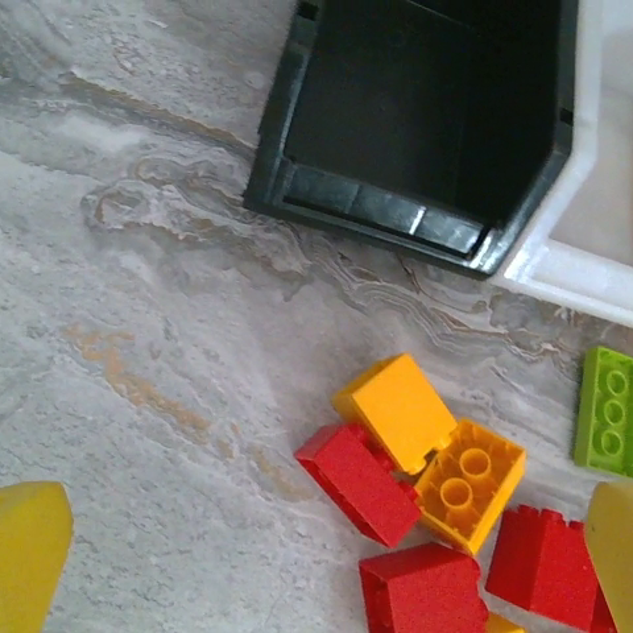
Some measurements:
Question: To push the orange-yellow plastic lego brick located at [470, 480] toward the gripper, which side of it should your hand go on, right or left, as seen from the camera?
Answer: Right.

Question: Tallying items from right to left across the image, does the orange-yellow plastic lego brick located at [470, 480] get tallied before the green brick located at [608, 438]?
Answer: No.

